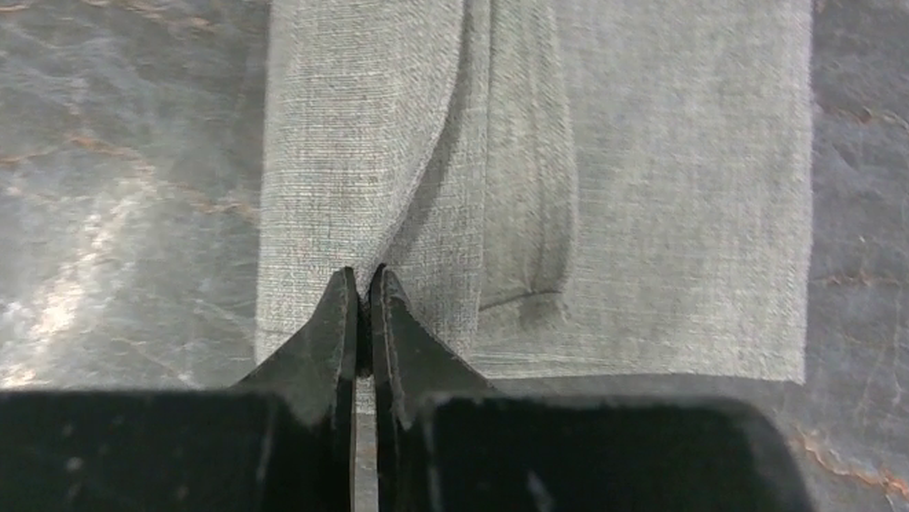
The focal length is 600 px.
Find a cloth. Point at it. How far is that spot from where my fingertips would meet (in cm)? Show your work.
Where the fingertips would meet: pixel (367, 284), depth ≈ 15.0 cm
Cloth: pixel (537, 139), depth ≈ 19.3 cm
Forward = object depth - fingertip depth = 19.3 - 15.0 = 4.3 cm
Right of the fingertips ≈ 5.5 cm
Down from the fingertips ≈ -4.2 cm
Total distance = √(forward² + right² + down²) = √(4.3² + 5.5² + (-4.2)²) = 8.1 cm
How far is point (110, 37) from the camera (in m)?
0.185
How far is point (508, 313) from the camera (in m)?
0.191
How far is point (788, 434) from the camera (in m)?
0.204
